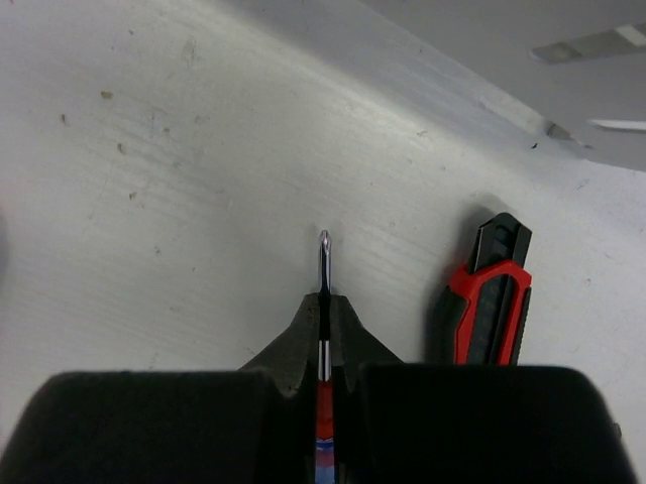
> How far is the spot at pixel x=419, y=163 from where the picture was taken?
13.6 cm.
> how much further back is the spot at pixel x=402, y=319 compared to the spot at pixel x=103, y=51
4.0 cm behind.
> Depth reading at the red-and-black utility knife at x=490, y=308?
Close to 14.2 cm.
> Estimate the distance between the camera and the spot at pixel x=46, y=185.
It's 12.5 cm away.
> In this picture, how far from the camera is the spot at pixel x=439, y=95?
12.9 cm or so.
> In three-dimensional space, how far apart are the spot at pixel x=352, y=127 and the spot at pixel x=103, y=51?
It comes to 7.8 cm.
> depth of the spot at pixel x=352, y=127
Around 13.0 cm.
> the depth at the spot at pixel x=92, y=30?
Approximately 11.3 cm.
